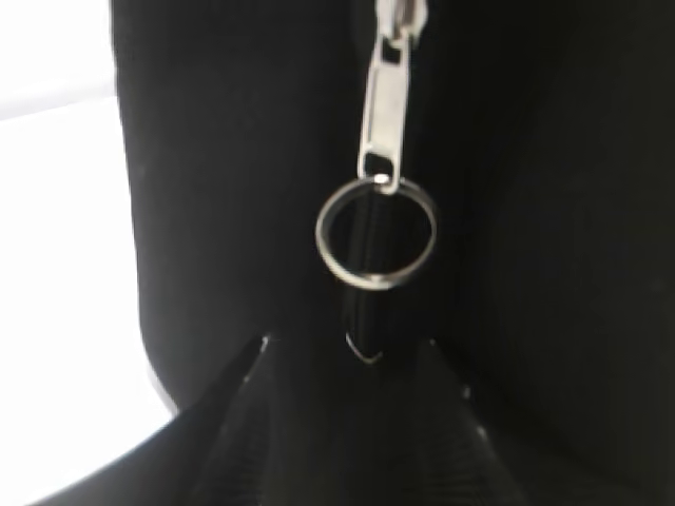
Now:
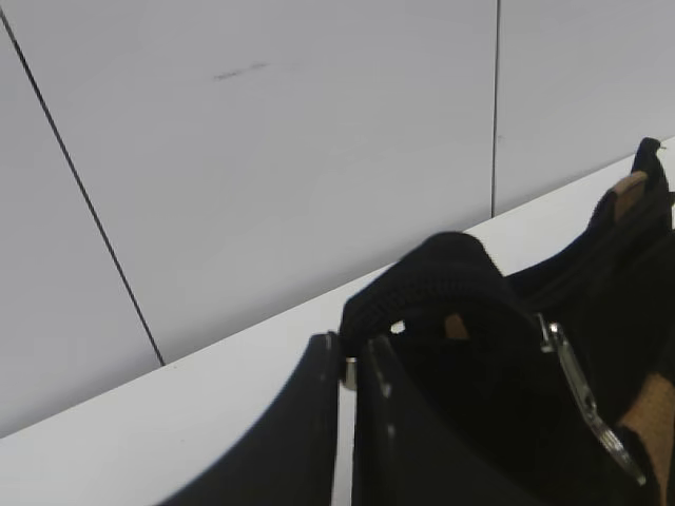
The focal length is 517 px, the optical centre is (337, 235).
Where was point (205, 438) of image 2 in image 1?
out of view
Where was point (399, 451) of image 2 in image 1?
on the gripper
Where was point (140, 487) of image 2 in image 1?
out of view
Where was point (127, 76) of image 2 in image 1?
out of view
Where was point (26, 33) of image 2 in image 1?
out of view
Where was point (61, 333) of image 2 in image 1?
out of view
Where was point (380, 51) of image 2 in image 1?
out of view
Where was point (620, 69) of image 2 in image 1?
out of view
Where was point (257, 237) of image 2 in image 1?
out of view
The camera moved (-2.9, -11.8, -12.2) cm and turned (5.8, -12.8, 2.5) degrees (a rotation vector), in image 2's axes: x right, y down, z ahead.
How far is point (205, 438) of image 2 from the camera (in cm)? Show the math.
Match in image 1: out of view, so can't triangulate
Depth: about 39.3 cm
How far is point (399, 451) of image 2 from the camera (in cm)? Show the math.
Match in image 1: it moves with the camera, so can't triangulate
Depth: about 7.4 cm
